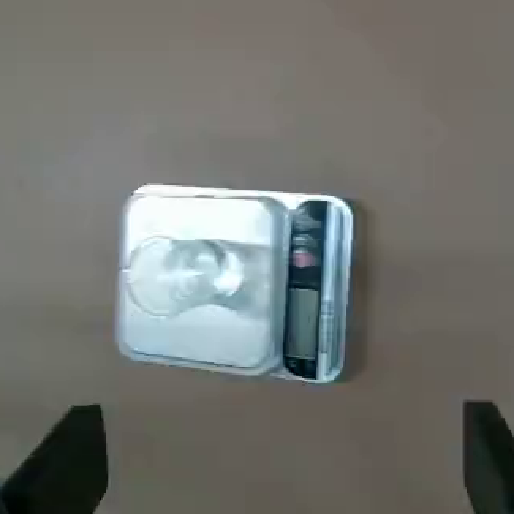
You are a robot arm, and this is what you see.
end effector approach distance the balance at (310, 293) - 0.323m.
